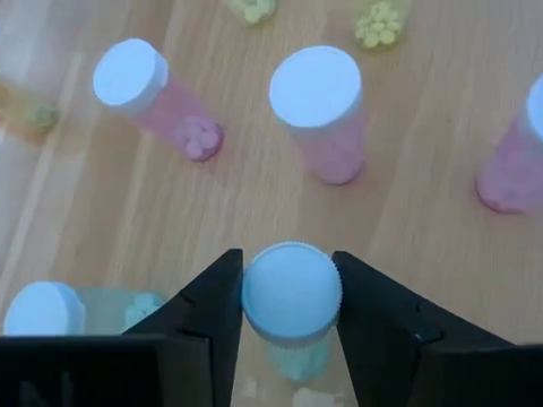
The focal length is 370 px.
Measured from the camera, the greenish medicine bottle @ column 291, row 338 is 9 cm away.
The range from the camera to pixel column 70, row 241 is 25 cm.
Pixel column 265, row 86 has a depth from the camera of 18 cm.
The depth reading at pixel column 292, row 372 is 14 cm.
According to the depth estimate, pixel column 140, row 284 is 17 cm from the camera.
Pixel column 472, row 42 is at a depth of 16 cm.
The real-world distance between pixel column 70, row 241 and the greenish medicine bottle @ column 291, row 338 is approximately 21 cm.
